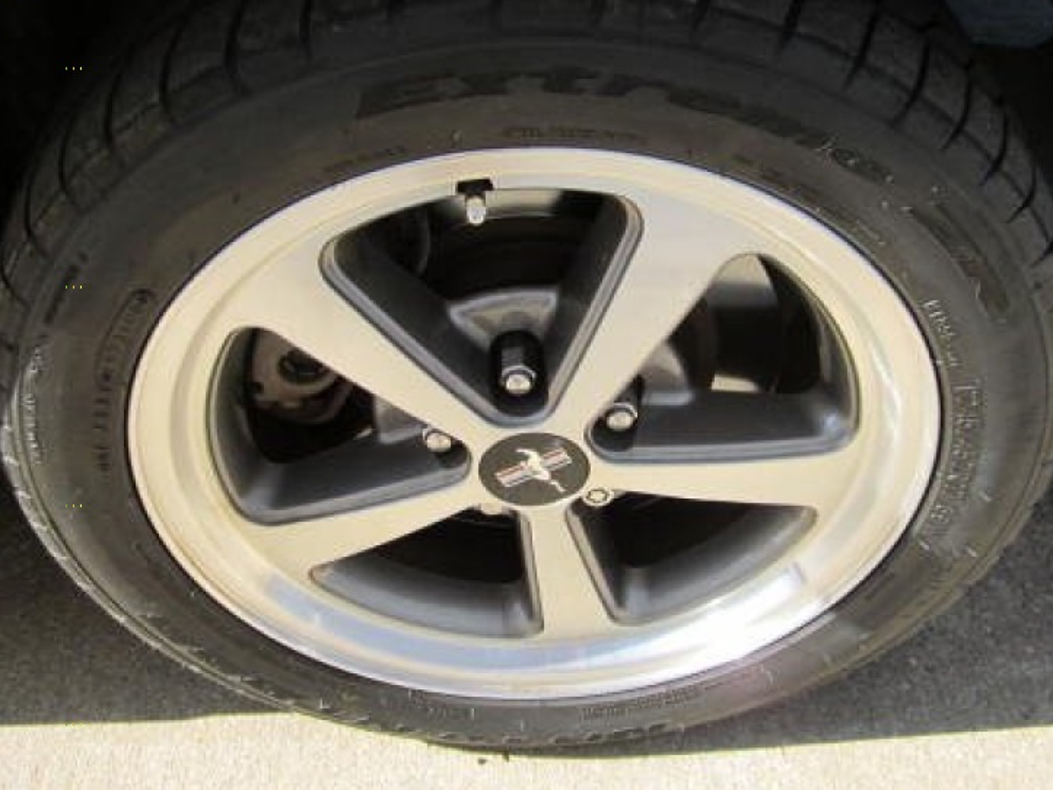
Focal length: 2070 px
Measure longest side of the wheel center cap. Measure in millimetres. Leave out the unit.
66
How much length does the tire sidewall have? Measure in millimetres. Leave out the unit.
571
hey which is further back, the wheel center cap or the tire
wheel center cap
